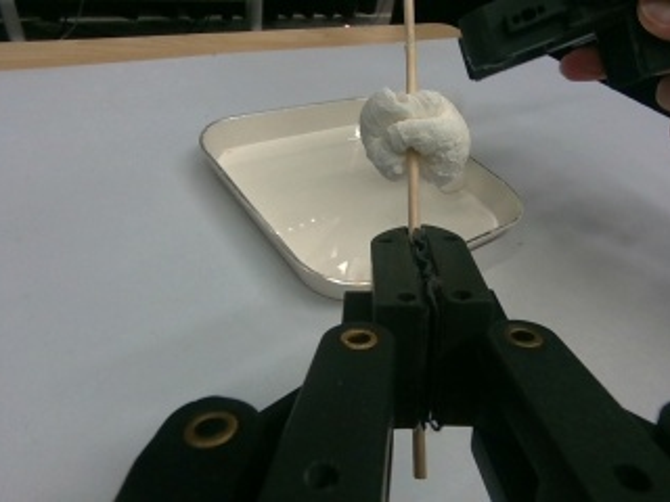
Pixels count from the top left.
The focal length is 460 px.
Input: Please report how much more distance separates the camera from the spot at pixel (x=137, y=358) than from the spot at pixel (x=252, y=423).
Output: By about 117 millimetres.
Input: Please report how much more distance separates the camera from the spot at pixel (x=480, y=97) than from the spot at pixel (x=202, y=381).
Output: By about 238 millimetres.
Input: Please report how much more distance separates the camera from the spot at pixel (x=336, y=113) than from the spot at pixel (x=359, y=231).
Output: By about 72 millimetres.
Input: Please report the distance between the lens and the spot at pixel (x=95, y=289).
Output: Estimated at 198 millimetres.
